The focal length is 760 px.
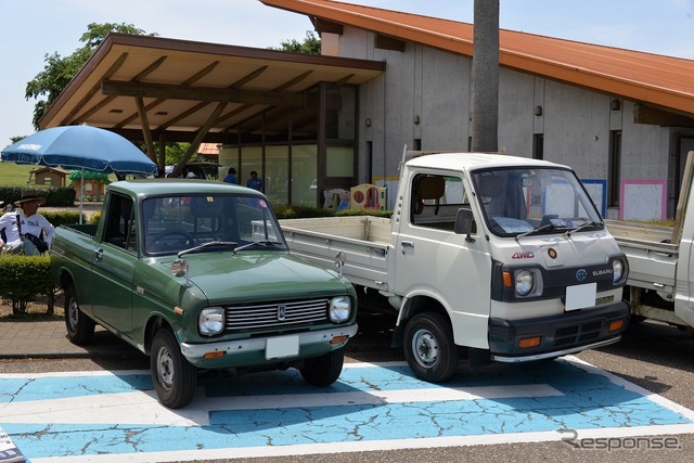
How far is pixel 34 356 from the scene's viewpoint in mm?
7766

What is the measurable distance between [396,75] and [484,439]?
17.7 metres

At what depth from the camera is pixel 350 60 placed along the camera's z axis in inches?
867

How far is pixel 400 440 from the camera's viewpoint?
5535 mm

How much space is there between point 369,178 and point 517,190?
1681 centimetres

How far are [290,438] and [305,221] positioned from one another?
4.63 metres

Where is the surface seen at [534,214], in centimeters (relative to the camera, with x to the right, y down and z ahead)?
(173, -16, 704)

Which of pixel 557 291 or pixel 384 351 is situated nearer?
pixel 557 291

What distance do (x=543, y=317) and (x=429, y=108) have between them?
49.6 ft

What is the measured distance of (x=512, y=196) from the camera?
699 centimetres

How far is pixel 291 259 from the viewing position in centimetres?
689

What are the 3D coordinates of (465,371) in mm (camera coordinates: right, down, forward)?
(1188, 1399, 7629)

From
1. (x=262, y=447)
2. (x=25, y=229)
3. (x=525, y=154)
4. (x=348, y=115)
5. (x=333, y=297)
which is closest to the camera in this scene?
(x=262, y=447)

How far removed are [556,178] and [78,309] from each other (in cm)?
509

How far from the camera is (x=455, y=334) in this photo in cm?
676

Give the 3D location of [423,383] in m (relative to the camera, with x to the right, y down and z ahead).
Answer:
(0.71, 1.41, 7.11)

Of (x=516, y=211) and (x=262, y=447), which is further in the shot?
(x=516, y=211)

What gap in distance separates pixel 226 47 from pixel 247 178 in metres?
9.81

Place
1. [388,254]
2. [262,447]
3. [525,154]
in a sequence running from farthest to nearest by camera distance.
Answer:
1. [525,154]
2. [388,254]
3. [262,447]

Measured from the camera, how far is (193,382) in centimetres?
598

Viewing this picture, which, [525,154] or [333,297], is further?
[525,154]

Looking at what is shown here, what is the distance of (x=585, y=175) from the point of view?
54.6ft

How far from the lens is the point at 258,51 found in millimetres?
19828
